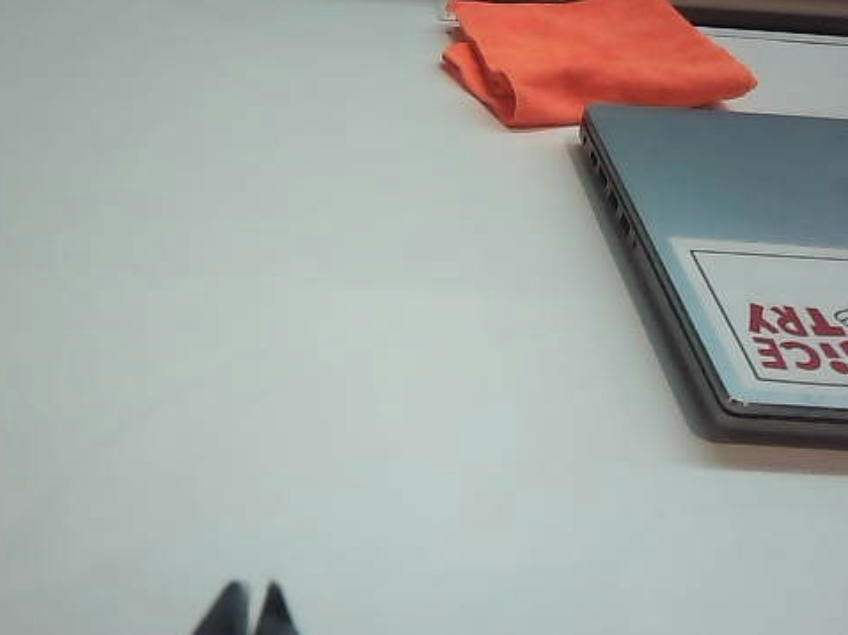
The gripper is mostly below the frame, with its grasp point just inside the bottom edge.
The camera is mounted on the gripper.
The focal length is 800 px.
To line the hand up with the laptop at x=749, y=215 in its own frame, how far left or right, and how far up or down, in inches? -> 7.6 in right, 2.6 in down
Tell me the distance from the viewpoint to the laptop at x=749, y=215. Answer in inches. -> 14.2 in
